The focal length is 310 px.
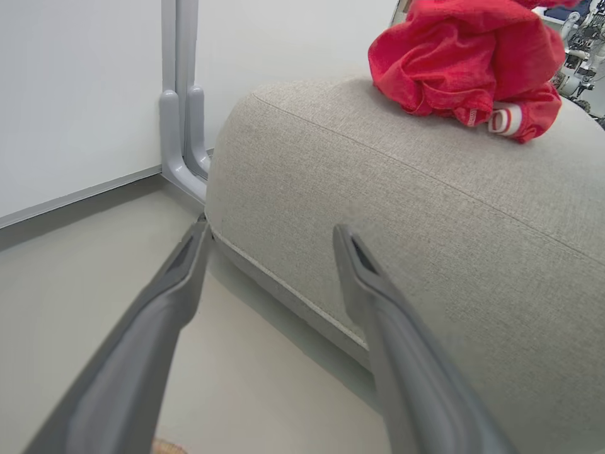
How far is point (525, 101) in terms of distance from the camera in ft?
1.084

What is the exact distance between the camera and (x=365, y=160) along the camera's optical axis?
1.065ft

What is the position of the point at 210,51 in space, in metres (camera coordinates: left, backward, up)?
(0.184, -0.594, 0.358)

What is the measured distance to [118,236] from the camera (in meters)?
0.550

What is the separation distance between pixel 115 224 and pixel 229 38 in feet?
1.474

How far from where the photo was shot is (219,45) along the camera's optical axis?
1.974ft

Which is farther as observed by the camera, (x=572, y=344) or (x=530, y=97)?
(x=530, y=97)

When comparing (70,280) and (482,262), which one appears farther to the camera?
(70,280)

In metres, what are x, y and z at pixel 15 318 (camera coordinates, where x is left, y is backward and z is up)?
(0.407, -0.385, -0.132)

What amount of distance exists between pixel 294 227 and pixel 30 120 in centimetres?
40.9

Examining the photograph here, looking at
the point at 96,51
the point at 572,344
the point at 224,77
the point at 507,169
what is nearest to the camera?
the point at 572,344

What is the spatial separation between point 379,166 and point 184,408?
14.65 inches

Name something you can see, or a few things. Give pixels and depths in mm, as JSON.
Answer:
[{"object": "seat", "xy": [457, 221], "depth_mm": 295}, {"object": "red clothing", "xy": [464, 63], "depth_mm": 314}, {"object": "grey post", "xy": [180, 113], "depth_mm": 608}]

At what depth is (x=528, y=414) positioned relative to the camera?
31.4 centimetres

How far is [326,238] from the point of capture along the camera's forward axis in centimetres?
35.3

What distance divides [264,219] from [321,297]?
0.399 ft

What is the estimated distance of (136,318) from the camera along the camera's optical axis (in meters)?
0.061

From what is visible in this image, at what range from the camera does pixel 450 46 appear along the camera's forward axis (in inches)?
12.14
